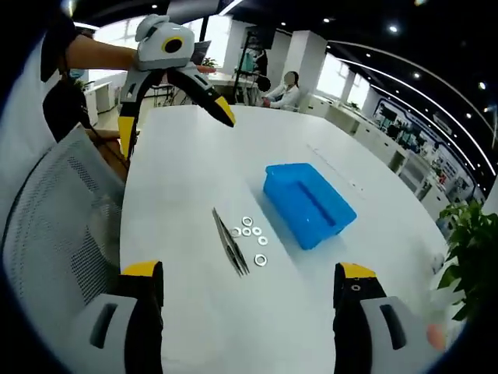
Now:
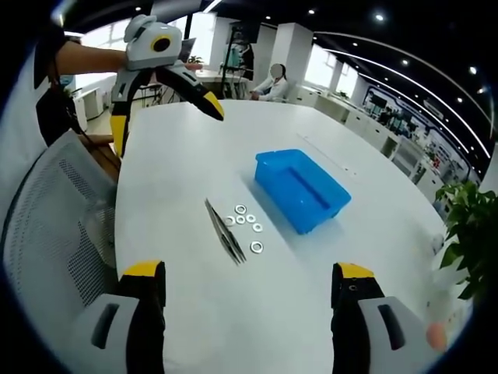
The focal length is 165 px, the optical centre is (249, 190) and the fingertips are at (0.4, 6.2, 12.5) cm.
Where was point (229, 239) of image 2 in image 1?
[234, 251]
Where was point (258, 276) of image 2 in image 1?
[261, 289]
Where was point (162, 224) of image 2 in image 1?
[168, 229]
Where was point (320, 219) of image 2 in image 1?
[324, 235]
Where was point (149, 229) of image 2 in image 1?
[154, 233]
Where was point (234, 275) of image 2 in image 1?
[237, 286]
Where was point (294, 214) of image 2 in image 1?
[300, 229]
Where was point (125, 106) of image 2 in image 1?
[134, 106]
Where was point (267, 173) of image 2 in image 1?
[276, 186]
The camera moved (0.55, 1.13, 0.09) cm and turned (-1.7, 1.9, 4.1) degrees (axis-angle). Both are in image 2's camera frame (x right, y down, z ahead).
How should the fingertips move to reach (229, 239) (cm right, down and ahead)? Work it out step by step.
Same point in image 1: (234, 251)
Lens distortion: small
With the camera's turn undone = (234, 251) rotated by (1.7, -1.9, -4.1) degrees = (233, 247)
Disparity in y = 247 − 239 = 8 px, too small to triangulate
Estimated depth ≈ 22.6 cm
Right of the camera ≈ -3.0 cm
Down from the camera ≈ 7.0 cm
Offset = (right, down, depth) − fingertips = (-3.0, 7.0, 22.6) − (0.4, 6.2, 12.5) = (-3.4, 0.8, 10.1) cm
Would the fingertips close on that exact spot? no
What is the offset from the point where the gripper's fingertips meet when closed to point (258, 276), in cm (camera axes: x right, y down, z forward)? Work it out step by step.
Same point in image 1: (261, 289)
Lens distortion: too large to triangulate
Estimated depth ≈ 19.2 cm
Right of the camera ≈ 1.1 cm
Down from the camera ≈ 11.2 cm
Offset = (right, down, depth) − fingertips = (1.1, 11.2, 19.2) − (0.4, 6.2, 12.5) = (0.7, 5.0, 6.7) cm
Would the fingertips close on that exact spot? no
